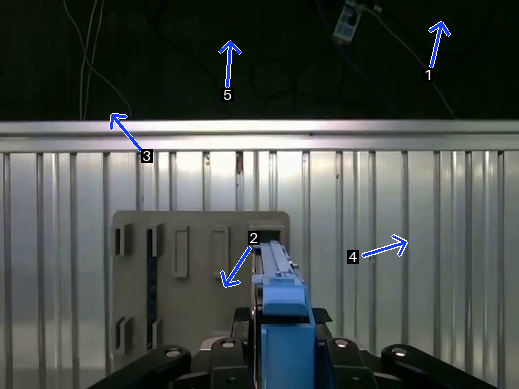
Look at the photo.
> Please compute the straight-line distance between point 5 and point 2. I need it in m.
1.09 metres
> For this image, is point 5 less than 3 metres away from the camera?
yes
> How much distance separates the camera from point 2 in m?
0.37 metres
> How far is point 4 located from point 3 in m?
1.17 metres
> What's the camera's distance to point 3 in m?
1.22 metres
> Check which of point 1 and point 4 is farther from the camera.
point 1
